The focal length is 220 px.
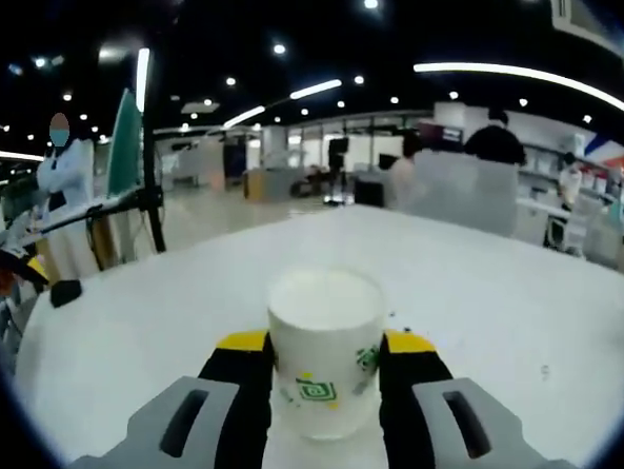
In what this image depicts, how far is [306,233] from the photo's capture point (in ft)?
1.97

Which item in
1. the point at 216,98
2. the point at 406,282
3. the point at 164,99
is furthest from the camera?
the point at 216,98

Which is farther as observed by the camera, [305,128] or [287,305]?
[305,128]

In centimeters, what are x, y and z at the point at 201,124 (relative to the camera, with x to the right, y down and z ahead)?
(-299.0, -290.4, 491.7)

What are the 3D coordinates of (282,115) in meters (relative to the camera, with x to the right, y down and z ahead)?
(-0.795, -3.081, 5.174)

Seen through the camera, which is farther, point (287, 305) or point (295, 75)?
point (295, 75)

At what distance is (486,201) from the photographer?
0.61 m

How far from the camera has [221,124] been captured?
16.546 feet

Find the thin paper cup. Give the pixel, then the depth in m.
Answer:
(325, 360), 0.078 m

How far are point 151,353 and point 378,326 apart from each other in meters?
0.26

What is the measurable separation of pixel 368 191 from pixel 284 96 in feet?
10.05

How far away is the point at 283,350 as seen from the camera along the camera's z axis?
0.08 m

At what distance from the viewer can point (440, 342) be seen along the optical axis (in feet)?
0.68

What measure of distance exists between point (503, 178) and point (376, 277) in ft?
2.14

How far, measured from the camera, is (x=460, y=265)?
391 mm

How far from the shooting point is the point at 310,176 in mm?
5643

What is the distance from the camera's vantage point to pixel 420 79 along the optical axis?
10.581 feet

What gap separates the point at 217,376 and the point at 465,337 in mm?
272
